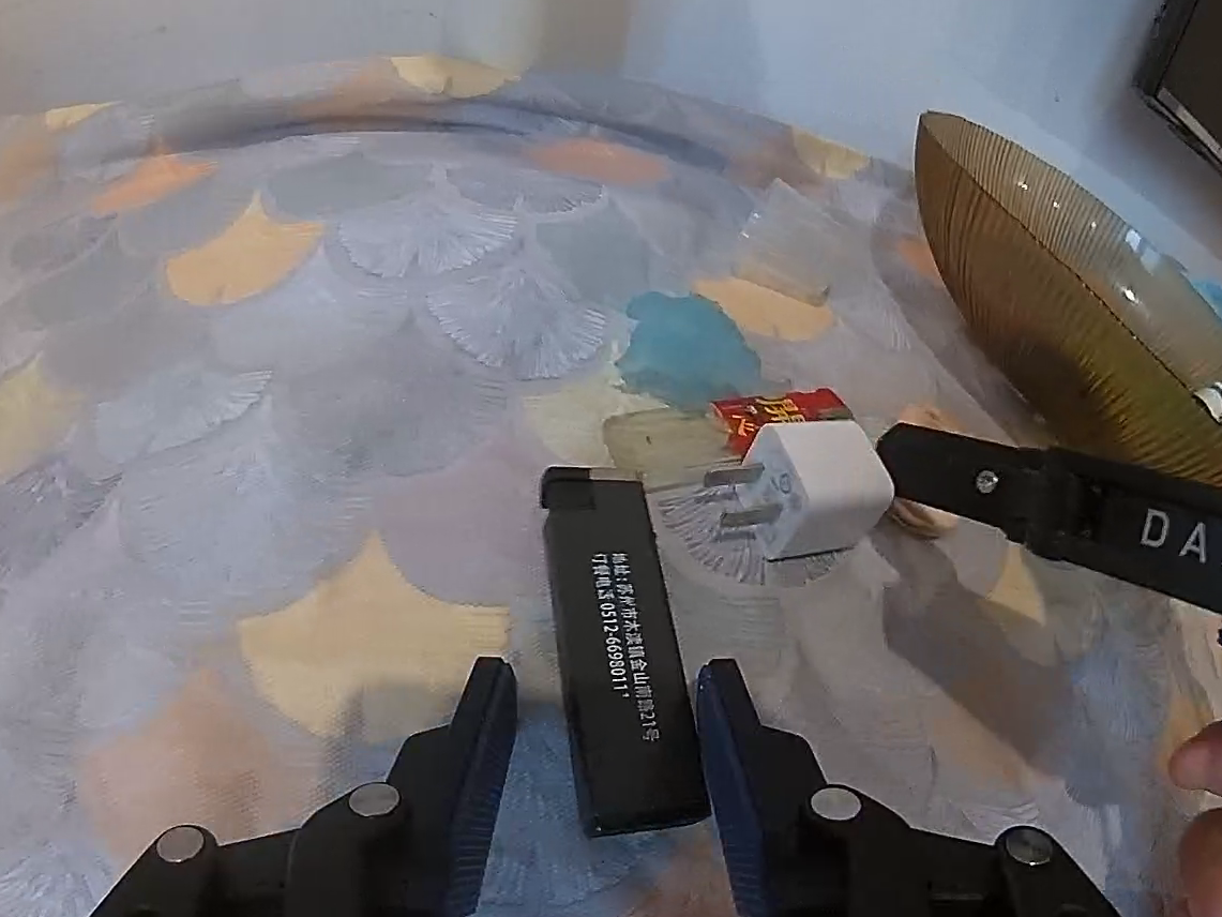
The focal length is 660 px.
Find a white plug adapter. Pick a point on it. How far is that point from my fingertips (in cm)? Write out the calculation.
Where the fingertips would meet: at (599, 680), depth ≈ 13.1 cm
White plug adapter: at (811, 484), depth ≈ 14.6 cm
Ahead = object depth − fingertip depth = 14.6 − 13.1 = 1.5 cm
Right of the fingertips ≈ 4.8 cm
Down from the fingertips ≈ -4.0 cm
Distance = √(ahead² + right² + down²) = √(1.5² + 4.8² + (-4.0)²) = 6.4 cm
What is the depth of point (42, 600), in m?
0.110
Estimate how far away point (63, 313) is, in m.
0.159
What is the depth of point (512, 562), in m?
0.146
